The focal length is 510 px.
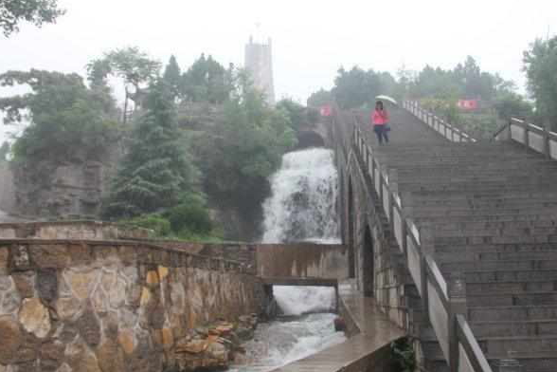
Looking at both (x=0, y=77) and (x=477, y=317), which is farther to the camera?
(x=0, y=77)

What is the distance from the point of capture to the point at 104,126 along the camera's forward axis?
3038cm

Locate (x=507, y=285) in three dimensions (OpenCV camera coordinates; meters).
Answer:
(3.10, 1.34, 6.91)

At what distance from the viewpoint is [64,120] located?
29897mm

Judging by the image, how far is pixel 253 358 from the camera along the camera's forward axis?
30.1ft

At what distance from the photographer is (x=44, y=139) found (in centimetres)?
3064

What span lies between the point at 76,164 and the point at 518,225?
2781cm

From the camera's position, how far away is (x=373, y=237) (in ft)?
37.7

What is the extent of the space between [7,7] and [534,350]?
641 inches

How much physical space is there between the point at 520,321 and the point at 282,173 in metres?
26.2

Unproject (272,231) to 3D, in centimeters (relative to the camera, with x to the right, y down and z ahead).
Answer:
(-34, 246, 2783)

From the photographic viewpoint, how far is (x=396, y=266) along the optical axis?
322 inches

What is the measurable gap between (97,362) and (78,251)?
109 centimetres

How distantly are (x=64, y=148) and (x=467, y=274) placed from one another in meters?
29.0

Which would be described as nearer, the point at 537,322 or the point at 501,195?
the point at 537,322

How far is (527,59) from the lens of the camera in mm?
41117

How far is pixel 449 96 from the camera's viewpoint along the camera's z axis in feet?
132

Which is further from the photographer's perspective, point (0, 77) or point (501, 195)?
point (0, 77)

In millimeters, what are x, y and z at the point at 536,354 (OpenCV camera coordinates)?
(2802, 1826, 5513)

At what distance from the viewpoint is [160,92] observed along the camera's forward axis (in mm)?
26478

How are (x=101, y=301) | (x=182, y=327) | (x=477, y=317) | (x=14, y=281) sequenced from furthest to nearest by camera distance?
(x=182, y=327)
(x=477, y=317)
(x=101, y=301)
(x=14, y=281)

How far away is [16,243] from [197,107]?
3613 cm

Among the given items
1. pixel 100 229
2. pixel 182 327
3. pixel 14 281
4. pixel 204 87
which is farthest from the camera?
pixel 204 87
